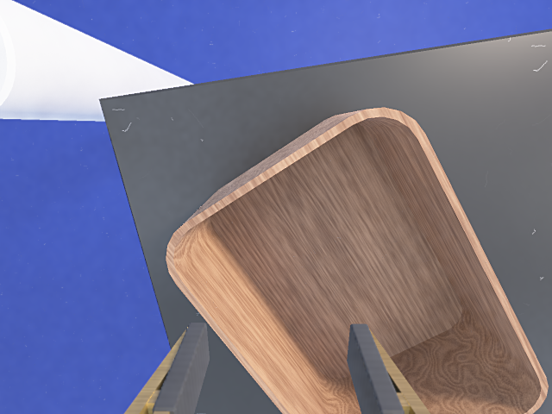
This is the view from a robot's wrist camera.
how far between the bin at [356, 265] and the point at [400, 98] about 135 millimetres
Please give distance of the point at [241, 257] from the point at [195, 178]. about 76 millimetres
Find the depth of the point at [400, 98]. about 209 millimetres
